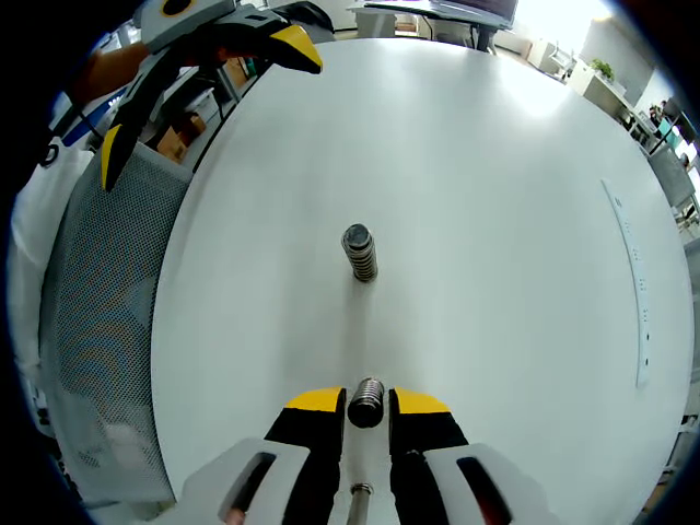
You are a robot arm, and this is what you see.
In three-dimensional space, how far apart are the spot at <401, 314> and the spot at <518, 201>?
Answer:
About 15.1 centimeters.
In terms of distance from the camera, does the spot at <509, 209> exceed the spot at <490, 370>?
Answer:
Yes.
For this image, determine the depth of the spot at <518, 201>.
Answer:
About 16.8 centimeters.
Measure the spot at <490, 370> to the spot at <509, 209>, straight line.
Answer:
About 13.4 centimeters.
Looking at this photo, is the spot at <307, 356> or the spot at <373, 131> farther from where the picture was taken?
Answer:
The spot at <373, 131>.
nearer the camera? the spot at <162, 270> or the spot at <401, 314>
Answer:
The spot at <401, 314>.
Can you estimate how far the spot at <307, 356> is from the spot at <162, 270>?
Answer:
About 18.9 centimeters.
